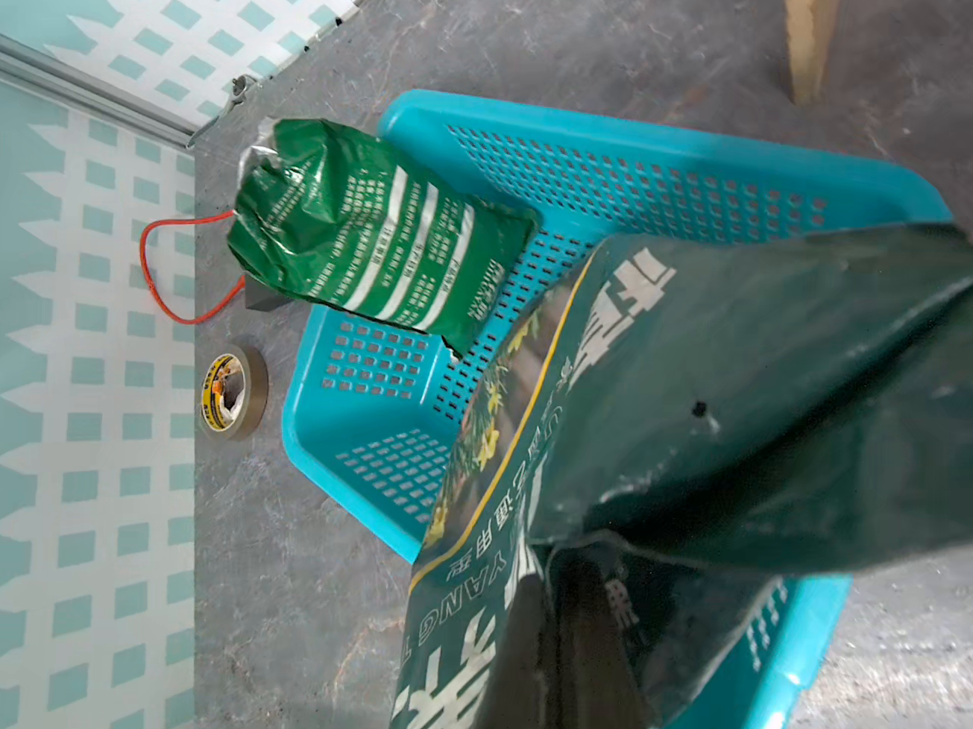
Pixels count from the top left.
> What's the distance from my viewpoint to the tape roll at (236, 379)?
Close to 56.5 centimeters.
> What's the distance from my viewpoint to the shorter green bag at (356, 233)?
Close to 32.1 centimeters.
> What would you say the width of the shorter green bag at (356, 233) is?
Something like 10.8 centimeters.
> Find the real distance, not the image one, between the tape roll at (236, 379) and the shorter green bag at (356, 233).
About 35.5 centimeters apart.
